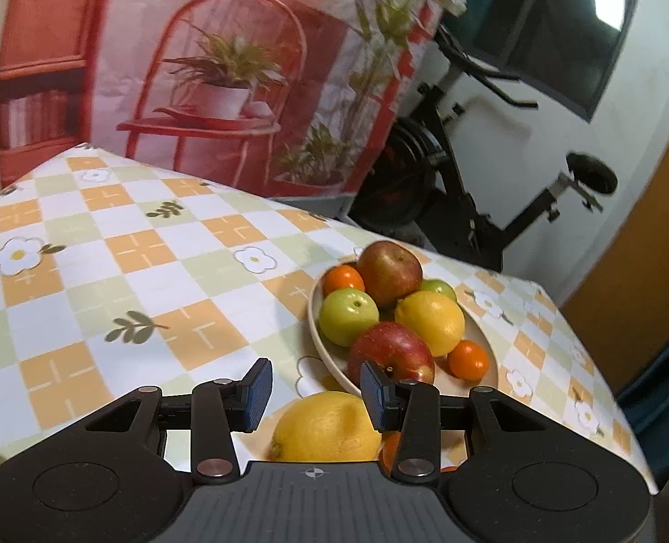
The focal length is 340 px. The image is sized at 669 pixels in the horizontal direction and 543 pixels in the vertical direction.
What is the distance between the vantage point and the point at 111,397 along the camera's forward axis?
171 mm

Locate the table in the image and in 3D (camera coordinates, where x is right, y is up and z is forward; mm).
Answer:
(94,270), at (-203, 3, 239)

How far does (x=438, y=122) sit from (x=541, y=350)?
41.50 inches

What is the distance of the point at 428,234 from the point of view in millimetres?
1393

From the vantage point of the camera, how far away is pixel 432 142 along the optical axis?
1230 mm

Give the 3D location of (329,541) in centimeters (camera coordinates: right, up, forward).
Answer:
(0.0, -4.1, 4.0)

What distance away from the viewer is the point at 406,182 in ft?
4.40

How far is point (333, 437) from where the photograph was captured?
0.533 ft

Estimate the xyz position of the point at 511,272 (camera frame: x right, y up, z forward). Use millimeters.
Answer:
(805, 1, 1413)

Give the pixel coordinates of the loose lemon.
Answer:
(327, 428)

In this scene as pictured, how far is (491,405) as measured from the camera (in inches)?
3.47

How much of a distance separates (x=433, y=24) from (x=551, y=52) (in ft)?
2.20

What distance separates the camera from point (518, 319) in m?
0.46

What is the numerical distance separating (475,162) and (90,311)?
60.77 inches

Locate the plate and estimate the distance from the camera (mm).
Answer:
[318,343], 244 mm

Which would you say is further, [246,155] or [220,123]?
[246,155]

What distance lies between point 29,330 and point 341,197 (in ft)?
4.10

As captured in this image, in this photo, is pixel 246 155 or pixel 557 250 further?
pixel 557 250

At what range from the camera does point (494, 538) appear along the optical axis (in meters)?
0.04

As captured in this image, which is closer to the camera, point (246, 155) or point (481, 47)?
point (246, 155)
